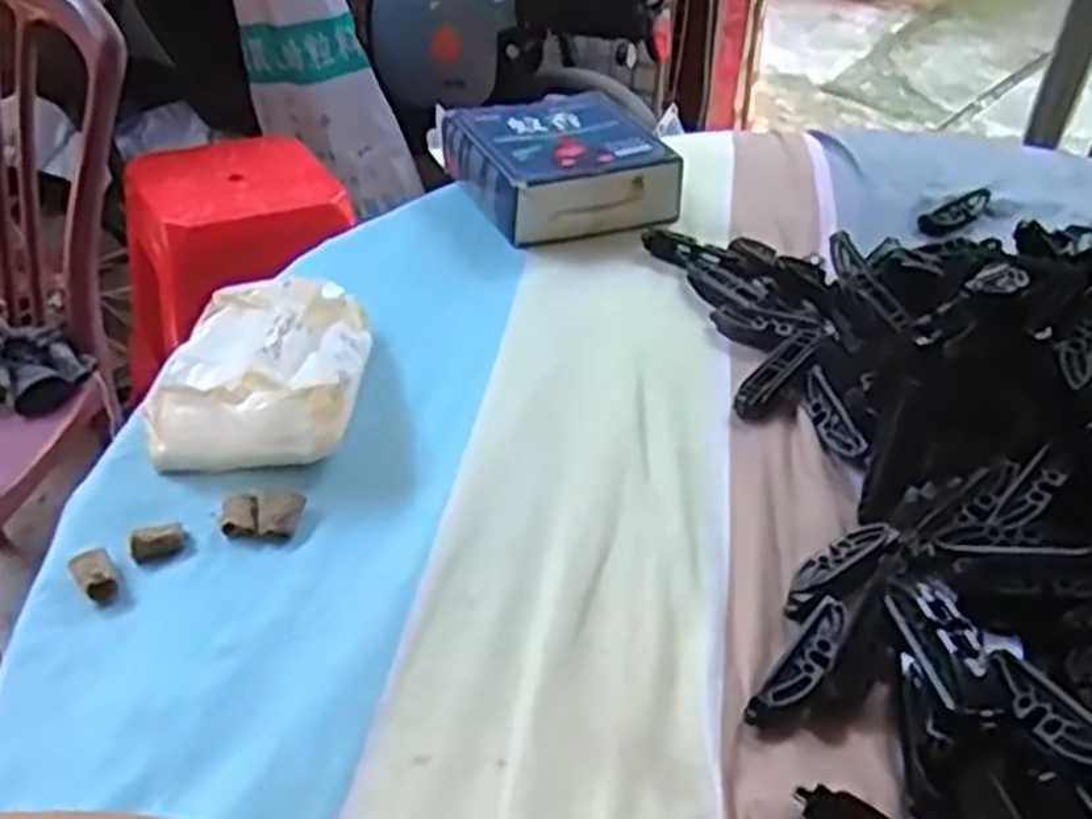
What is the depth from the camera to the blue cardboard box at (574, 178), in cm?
77.8
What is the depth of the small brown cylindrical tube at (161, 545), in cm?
47.6
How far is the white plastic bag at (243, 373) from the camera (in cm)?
56.2
